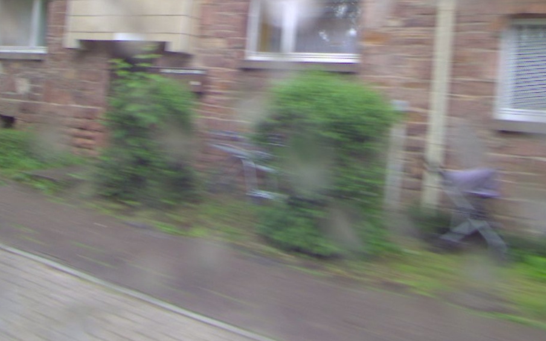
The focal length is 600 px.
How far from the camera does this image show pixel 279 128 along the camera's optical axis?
6256mm

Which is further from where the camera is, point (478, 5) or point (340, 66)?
point (340, 66)

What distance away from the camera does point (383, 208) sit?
6463mm

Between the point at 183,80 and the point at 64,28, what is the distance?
3037 mm

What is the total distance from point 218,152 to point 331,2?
8.75ft

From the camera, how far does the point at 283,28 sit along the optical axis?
28.9 ft

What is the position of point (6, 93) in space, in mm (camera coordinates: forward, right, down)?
(11107, -5127, -1407)

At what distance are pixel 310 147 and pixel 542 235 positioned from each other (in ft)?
9.64

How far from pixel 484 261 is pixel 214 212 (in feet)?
10.2

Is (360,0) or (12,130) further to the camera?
(12,130)

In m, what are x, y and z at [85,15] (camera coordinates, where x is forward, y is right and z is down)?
(9.71, -3.16, -2.50)

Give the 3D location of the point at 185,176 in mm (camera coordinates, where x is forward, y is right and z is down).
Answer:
(7735, -1145, 71)

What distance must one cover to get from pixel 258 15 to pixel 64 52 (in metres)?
3.86

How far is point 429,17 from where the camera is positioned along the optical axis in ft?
24.4

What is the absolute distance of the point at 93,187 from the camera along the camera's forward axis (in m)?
7.59

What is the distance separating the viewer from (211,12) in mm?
8951

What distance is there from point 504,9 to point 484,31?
32 cm

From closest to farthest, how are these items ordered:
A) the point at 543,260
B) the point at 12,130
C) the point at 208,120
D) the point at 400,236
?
the point at 543,260, the point at 400,236, the point at 208,120, the point at 12,130

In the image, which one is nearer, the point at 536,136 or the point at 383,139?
the point at 383,139

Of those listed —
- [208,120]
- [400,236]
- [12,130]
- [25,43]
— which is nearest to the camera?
[400,236]

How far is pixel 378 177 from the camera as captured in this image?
6081mm

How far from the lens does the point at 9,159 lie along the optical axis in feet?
29.0

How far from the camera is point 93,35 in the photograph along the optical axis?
9637mm
